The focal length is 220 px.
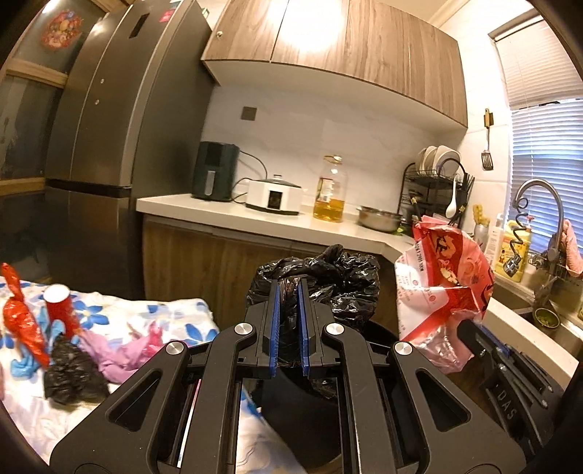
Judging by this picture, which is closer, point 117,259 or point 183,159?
point 117,259

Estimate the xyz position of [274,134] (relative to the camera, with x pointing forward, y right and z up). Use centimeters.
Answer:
(124.6, -8.4, 58.9)

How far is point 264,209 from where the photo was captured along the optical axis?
3.363 feet

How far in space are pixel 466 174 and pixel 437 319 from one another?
3.933 ft

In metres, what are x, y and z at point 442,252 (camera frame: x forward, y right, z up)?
(0.175, 0.147, -0.020)

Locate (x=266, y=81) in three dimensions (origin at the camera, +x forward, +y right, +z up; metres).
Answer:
(1.078, -0.133, 0.880)

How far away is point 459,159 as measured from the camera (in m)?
0.886

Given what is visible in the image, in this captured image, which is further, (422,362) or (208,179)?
(208,179)

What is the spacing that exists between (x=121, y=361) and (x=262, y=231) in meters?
0.616

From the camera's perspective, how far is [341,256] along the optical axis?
16.1 cm

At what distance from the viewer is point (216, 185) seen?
103.8 centimetres

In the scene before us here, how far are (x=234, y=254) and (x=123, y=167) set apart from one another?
21.16 inches

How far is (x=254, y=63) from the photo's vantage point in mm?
865

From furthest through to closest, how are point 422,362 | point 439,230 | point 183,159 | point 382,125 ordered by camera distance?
point 382,125 > point 183,159 > point 439,230 > point 422,362

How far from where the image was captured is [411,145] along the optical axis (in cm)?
125.6

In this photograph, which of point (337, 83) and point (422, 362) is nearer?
point (422, 362)

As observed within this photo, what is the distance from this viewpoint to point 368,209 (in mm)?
1139

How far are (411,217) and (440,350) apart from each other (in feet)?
4.114

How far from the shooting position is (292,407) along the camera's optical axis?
20.8 cm

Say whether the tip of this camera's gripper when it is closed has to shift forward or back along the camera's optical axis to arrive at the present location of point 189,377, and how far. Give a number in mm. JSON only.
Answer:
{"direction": "back", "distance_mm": 70}

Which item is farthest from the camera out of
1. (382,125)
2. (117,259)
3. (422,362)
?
(382,125)

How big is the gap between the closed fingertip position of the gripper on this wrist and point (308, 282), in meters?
0.014

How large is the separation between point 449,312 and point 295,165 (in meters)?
1.232

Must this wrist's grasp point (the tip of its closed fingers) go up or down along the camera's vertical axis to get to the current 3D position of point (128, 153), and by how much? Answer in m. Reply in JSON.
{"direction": "up", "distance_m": 0.321}

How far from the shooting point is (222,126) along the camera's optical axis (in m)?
1.226

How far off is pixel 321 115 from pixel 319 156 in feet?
0.896

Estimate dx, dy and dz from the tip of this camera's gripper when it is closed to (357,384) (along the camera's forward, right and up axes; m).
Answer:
(-0.080, 0.020, -0.009)
